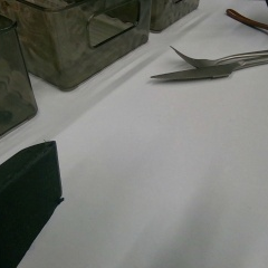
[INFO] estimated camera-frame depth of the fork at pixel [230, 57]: 11.7 in
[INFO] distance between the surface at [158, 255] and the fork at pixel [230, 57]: 10.0 in
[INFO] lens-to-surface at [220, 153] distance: 7.7 in
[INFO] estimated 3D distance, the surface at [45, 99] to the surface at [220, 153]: 6.6 in
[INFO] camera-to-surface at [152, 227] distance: 6.0 in
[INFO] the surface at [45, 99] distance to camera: 9.2 in
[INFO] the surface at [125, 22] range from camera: 12.6 in
